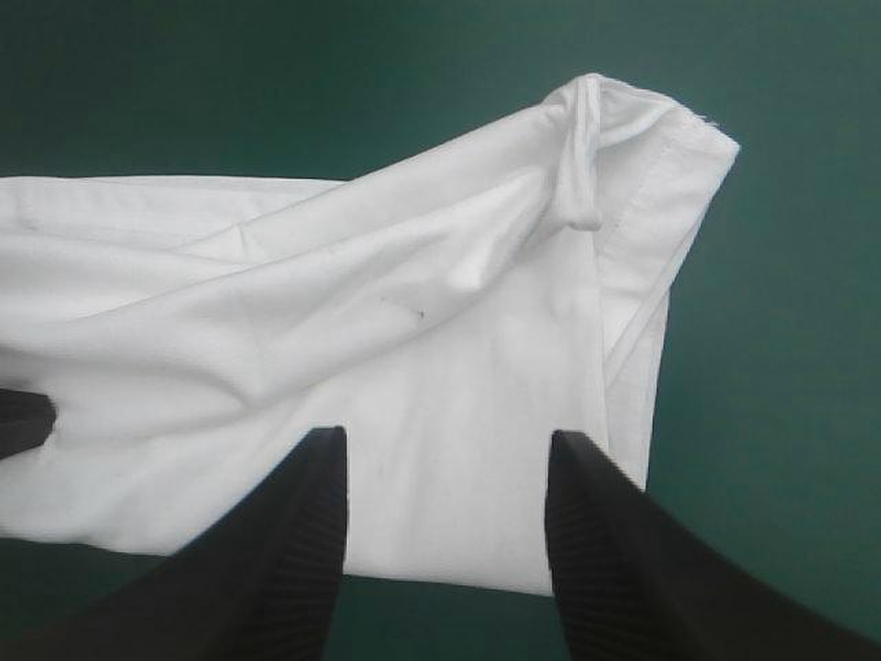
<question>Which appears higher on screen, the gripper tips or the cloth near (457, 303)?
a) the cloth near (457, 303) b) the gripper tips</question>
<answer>a) the cloth near (457, 303)</answer>
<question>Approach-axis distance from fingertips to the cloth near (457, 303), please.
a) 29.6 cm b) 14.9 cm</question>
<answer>b) 14.9 cm</answer>
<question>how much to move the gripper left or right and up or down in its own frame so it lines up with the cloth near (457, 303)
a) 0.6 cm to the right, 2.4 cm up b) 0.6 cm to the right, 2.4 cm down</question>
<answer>b) 0.6 cm to the right, 2.4 cm down</answer>
